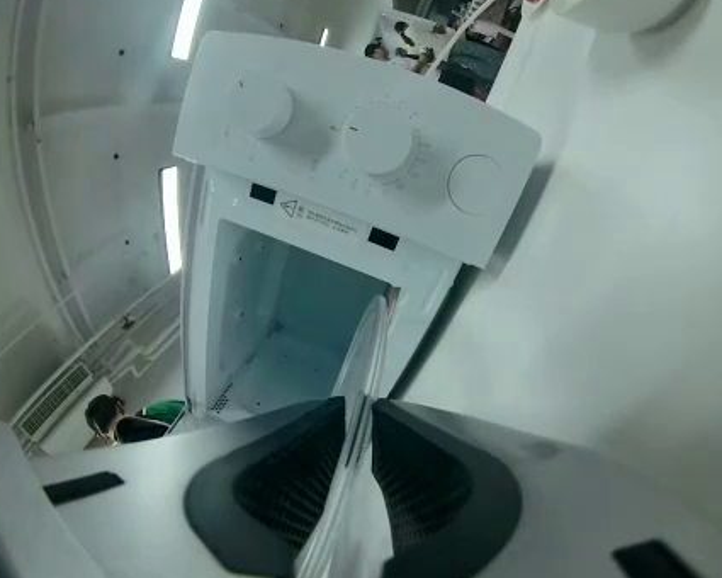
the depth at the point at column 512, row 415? About 11.1 centimetres
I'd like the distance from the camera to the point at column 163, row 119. About 228.7 centimetres
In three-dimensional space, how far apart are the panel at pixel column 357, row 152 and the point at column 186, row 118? About 13.2 centimetres
